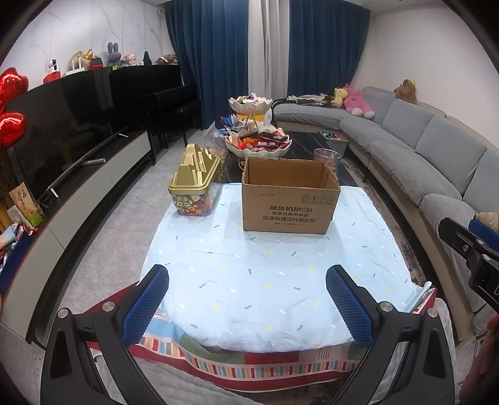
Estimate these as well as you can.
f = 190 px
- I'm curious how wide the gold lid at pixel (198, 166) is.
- Approximately 10.2 cm.
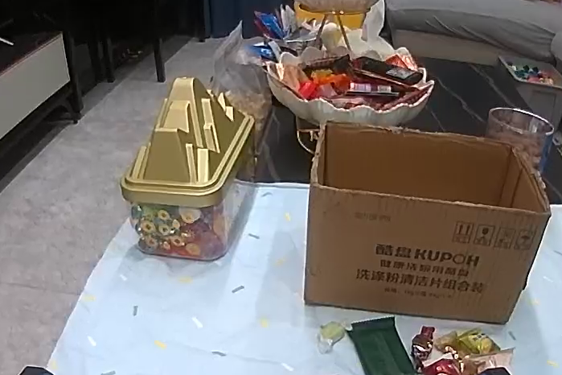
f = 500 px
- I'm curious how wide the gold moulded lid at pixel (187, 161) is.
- Approximately 10.3 cm.
